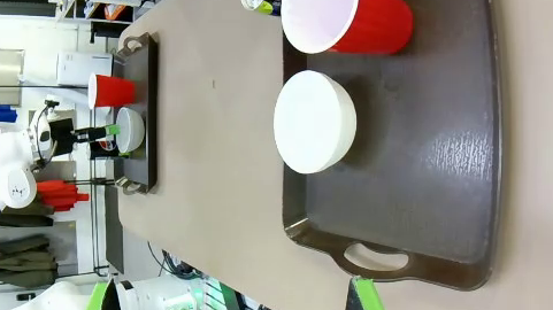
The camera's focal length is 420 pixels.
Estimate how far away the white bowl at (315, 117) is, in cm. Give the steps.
True size ~ 10.8 cm
Edge pixels: (315, 71), (315, 172)
Size in the image = 172 - 71 = 101 px
Depth = focal length * true size / size in the image = 420 * 10.8 / 101 = 44.9 cm
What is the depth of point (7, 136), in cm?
88.0
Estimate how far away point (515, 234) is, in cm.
29.7
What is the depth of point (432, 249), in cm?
37.2
